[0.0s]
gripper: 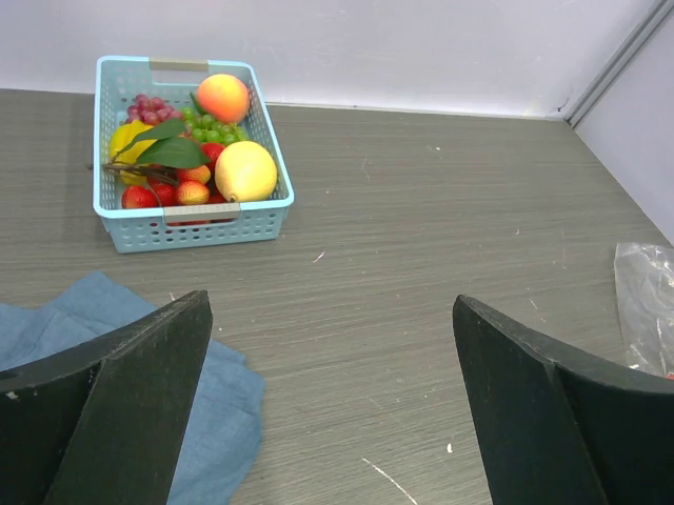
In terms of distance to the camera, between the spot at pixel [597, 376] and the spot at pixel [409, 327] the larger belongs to the spot at pixel [409, 327].
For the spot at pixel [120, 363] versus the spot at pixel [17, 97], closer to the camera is the spot at pixel [120, 363].
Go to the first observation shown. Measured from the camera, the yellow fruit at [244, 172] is 471 millimeters away.
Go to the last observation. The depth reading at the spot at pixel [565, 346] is 95 millimeters.
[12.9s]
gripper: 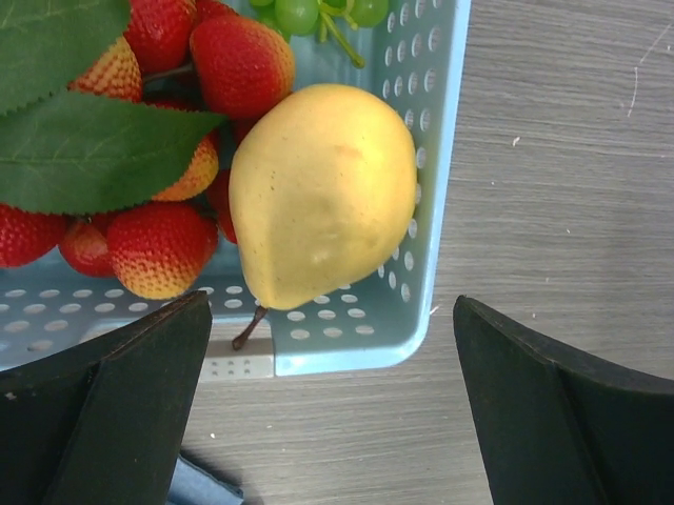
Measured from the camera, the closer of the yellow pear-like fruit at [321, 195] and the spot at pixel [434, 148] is the yellow pear-like fruit at [321, 195].
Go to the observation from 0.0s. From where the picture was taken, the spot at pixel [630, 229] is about 750 millimeters away.
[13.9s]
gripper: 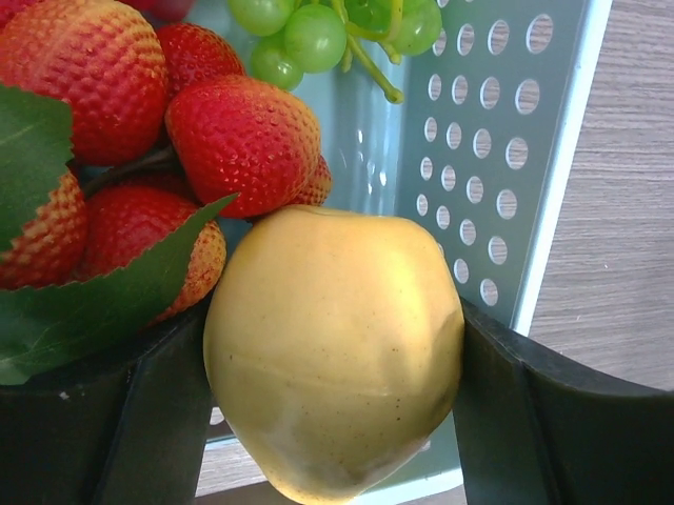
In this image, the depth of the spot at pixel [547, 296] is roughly 240 millimeters.
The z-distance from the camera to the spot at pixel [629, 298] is 261 millimeters.
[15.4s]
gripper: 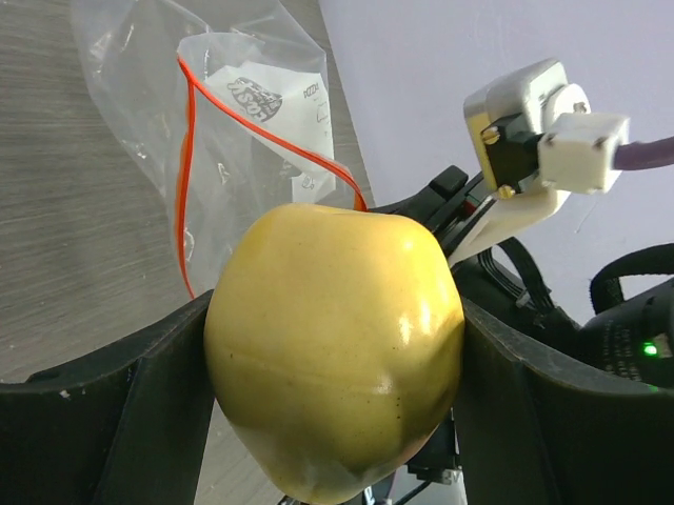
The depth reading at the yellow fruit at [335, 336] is 93 millimeters.
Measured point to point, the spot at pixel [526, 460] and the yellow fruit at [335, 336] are 45 millimeters apart.
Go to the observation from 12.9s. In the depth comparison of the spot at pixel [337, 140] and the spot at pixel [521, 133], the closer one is the spot at pixel [337, 140].
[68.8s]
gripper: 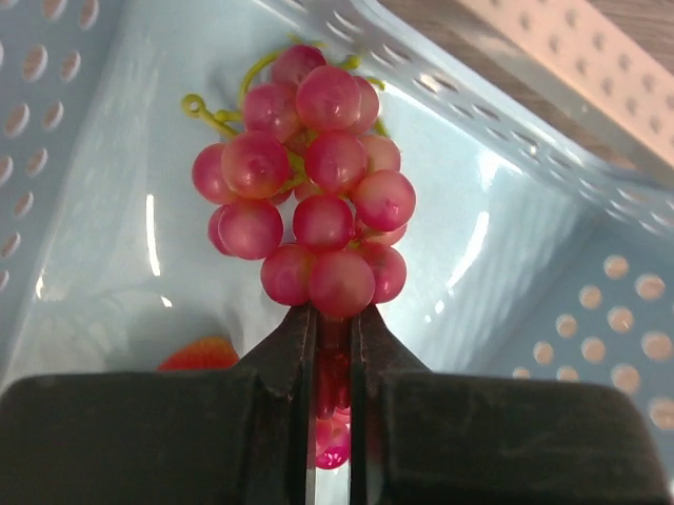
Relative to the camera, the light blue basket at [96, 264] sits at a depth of 153 millimeters.
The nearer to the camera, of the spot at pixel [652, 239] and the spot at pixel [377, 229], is the spot at pixel [377, 229].
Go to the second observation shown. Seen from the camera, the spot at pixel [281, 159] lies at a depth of 134 millimeters.
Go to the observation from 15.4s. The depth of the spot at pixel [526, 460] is 78 millimeters.
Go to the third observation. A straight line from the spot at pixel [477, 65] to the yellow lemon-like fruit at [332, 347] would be 94 millimeters long.
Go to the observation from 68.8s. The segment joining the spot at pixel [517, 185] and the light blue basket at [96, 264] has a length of 163 millimeters.
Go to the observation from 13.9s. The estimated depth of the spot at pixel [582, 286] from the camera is 245 millimeters.
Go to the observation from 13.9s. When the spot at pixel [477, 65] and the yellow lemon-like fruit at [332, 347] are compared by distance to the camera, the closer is the yellow lemon-like fruit at [332, 347].
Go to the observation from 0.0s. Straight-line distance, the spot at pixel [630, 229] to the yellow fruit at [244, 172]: 703 millimeters.
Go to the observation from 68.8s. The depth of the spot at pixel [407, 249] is 166 millimeters.
